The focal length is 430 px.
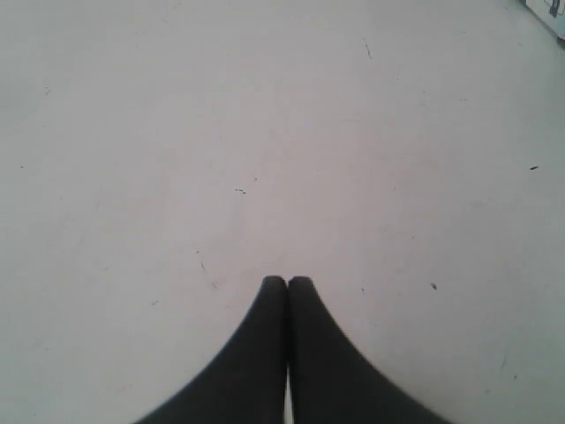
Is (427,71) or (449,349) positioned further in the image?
(427,71)

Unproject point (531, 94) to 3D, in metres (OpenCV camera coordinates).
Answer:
(0.206, -0.080, 0.361)

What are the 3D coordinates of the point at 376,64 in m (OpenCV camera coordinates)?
(0.091, -0.123, 0.417)

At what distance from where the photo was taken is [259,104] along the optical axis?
0.38 meters

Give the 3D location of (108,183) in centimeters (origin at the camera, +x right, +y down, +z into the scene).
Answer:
(-12.9, -0.7, 32.5)

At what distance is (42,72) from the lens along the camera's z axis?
0.45m

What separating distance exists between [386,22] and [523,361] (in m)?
0.38

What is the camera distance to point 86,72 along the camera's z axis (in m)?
0.44

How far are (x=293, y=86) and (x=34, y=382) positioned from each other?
0.30 metres

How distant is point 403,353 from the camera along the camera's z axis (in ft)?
0.74

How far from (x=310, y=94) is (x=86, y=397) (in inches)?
11.12

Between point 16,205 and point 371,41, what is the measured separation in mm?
354

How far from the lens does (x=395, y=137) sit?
33.7cm

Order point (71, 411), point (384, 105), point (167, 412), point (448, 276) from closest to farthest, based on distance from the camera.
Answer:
point (167, 412), point (71, 411), point (448, 276), point (384, 105)

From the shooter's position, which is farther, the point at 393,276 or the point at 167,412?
the point at 393,276

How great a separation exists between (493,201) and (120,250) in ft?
0.80

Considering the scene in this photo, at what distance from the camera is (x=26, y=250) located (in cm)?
28.6

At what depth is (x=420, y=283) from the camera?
0.25 metres

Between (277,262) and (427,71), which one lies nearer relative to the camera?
(277,262)

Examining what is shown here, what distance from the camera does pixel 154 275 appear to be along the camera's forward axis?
10.52 inches

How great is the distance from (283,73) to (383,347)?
0.910 ft

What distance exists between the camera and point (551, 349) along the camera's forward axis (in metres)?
0.22

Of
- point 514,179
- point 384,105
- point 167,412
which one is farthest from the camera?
point 384,105
